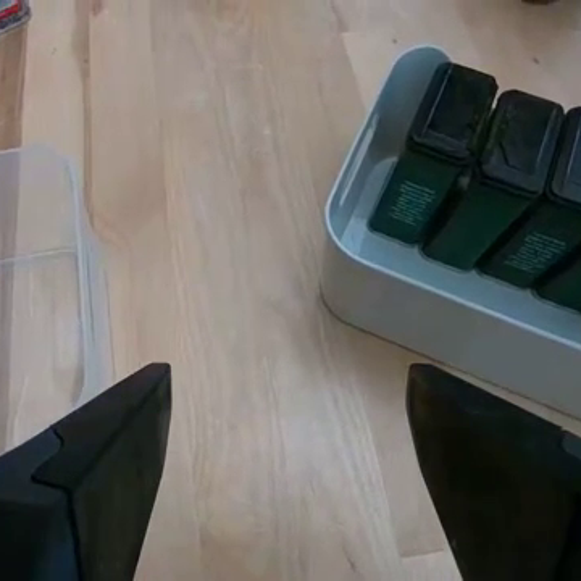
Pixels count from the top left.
Give the along-axis distance from the fingertip plane to the white tray at (475, 321). (Unit: centimeters)
=> around 10.8 centimeters
How far is the white tray at (475, 321) laterally from where the fingertips are, in centimeters?
=> right: 8.9 centimeters
